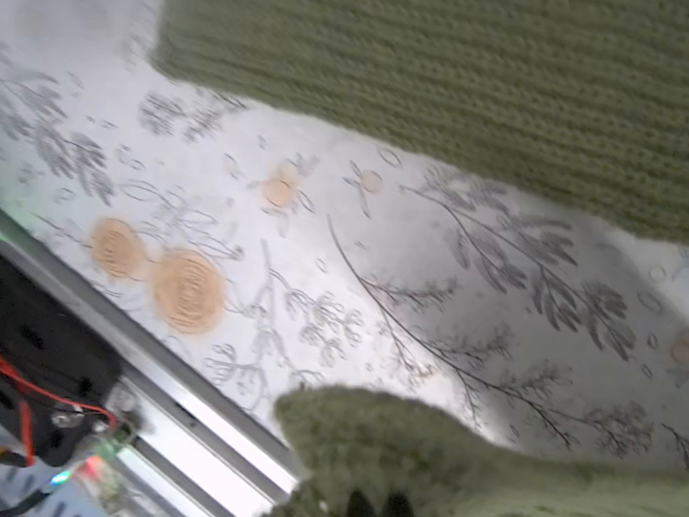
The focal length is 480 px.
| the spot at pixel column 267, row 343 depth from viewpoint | 234mm |
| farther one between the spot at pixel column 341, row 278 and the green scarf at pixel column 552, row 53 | The spot at pixel column 341, row 278 |
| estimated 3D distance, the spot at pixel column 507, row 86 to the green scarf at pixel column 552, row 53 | 19mm |
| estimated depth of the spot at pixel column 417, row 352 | 216mm |
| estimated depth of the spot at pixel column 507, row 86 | 180mm |
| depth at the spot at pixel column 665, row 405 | 192mm |
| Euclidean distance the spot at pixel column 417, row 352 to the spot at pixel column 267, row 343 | 71mm |
